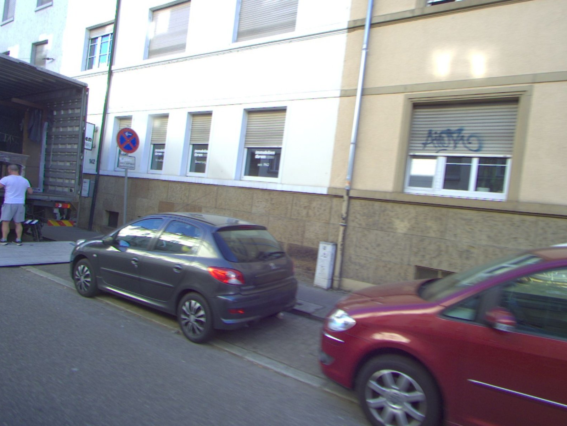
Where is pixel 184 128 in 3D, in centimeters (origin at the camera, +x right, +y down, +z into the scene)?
(-284, -233, 1028)

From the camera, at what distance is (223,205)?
9.16m

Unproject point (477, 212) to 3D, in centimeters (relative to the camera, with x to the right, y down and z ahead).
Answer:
(338, -1, 594)

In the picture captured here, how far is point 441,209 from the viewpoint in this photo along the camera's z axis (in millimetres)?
6259

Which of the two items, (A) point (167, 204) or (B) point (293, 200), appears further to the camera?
(A) point (167, 204)

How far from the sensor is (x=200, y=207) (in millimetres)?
9629

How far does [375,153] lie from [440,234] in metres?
2.00

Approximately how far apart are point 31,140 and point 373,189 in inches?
350

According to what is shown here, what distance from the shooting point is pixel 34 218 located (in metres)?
8.78

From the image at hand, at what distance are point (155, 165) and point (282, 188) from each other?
544 cm

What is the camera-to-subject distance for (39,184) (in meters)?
9.69

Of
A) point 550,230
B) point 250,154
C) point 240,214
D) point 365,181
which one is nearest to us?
point 550,230

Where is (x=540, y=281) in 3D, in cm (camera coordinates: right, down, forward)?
(178, 46, 233)

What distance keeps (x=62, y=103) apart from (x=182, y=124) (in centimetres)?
307

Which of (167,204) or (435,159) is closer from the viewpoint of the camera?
(435,159)

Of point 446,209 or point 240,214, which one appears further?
point 240,214

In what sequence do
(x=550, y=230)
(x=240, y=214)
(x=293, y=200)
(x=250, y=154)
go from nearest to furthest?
(x=550, y=230) < (x=293, y=200) < (x=240, y=214) < (x=250, y=154)

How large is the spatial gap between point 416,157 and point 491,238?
201 centimetres

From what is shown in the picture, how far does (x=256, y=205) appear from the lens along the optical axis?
8.53 m

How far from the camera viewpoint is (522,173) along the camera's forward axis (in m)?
5.63

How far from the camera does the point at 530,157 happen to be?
5.61 m

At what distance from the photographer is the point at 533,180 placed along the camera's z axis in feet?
18.2

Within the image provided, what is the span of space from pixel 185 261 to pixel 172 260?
22cm
